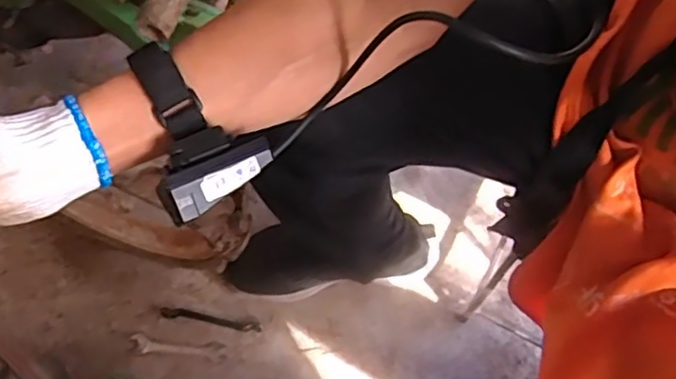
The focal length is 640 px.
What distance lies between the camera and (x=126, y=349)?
2.795 feet

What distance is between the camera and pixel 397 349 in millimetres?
863

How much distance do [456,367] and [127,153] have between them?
1.986ft

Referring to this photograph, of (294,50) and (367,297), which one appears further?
(367,297)

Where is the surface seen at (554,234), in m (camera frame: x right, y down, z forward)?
(0.185, 0.038, 0.548)

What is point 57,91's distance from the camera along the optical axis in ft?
3.52

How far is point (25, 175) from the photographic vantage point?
1.157ft

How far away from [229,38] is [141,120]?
0.07 metres

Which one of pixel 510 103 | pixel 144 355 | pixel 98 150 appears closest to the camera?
pixel 98 150

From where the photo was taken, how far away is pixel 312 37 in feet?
1.31

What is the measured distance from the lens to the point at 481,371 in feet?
2.79

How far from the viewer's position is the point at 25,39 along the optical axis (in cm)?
93.4

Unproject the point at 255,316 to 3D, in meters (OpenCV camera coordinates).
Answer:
(-0.112, 0.173, 0.871)

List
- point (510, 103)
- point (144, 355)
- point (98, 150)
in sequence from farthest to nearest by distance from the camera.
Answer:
point (144, 355), point (510, 103), point (98, 150)

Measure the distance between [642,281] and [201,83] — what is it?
0.33 metres

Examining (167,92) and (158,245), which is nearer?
(167,92)

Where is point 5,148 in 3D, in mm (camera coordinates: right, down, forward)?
(-180, -22, 347)

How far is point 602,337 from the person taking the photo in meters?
0.50

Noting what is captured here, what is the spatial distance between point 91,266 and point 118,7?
0.37m

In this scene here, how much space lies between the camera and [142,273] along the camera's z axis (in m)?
0.90

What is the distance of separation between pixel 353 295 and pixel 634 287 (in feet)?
1.56

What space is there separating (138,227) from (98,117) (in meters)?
0.53

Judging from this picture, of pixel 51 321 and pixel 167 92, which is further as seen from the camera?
pixel 51 321
